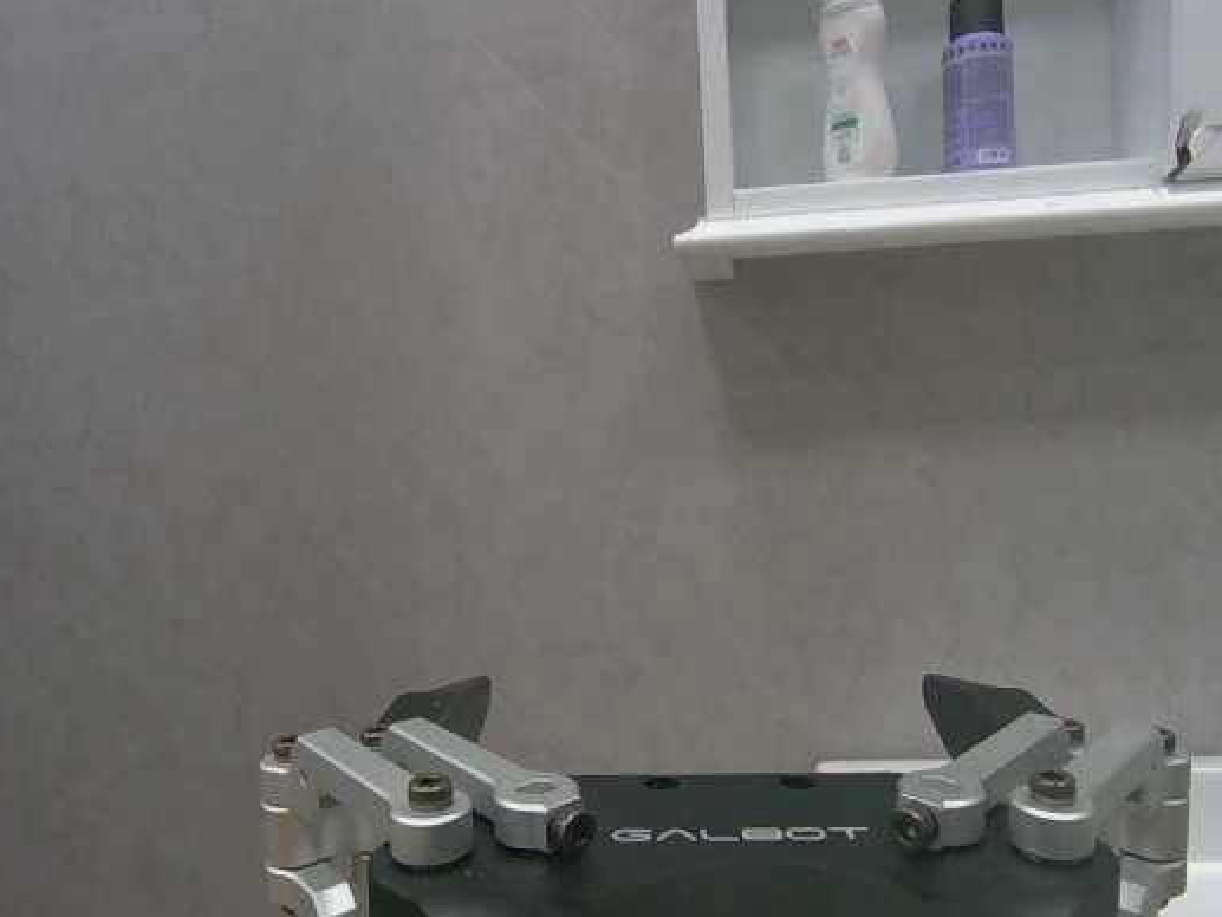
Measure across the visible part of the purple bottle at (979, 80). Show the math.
Real size: about 4.2 cm
Endpoints: (945, 82), (1013, 80)
Size in the image = sqrt((1013 - 945)^2 + (82 - 80)^2) = 68 px
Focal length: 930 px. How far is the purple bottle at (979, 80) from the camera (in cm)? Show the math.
Distance = focal length * real size / size in the image = 930 * 4.2 / 68 = 57.4 cm
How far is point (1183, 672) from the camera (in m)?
0.66
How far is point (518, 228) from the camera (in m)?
0.70
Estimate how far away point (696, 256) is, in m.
0.58
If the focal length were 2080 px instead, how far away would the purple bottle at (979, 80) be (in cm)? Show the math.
Distance = focal length * real size / size in the image = 2080 * 4.2 / 68 = 128.5 cm
